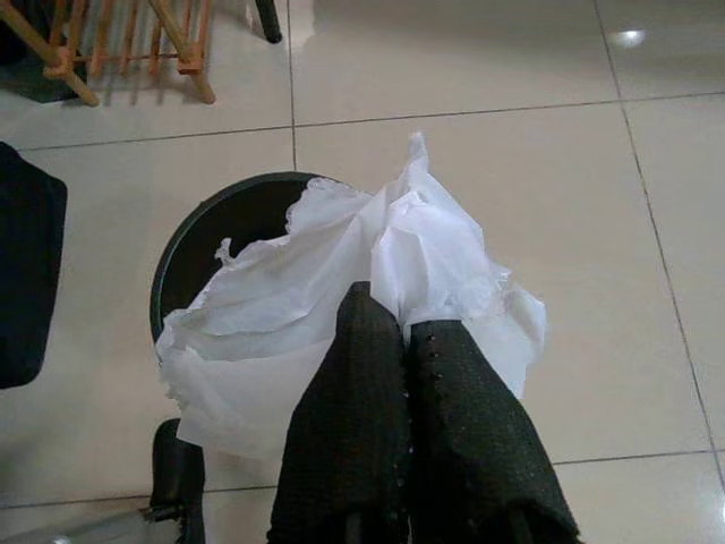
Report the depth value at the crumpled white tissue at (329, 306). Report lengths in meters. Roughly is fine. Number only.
0.13

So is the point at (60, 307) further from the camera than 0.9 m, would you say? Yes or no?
No.

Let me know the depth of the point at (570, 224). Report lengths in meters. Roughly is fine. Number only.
0.71

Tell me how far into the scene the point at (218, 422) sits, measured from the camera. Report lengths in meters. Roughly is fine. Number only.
0.15

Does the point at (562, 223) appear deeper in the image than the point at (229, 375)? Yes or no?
Yes.

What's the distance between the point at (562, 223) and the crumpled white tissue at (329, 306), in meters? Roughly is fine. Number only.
0.67

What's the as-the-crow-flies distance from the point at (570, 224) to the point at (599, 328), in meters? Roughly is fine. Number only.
0.16

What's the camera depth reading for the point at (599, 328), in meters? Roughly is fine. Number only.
0.66

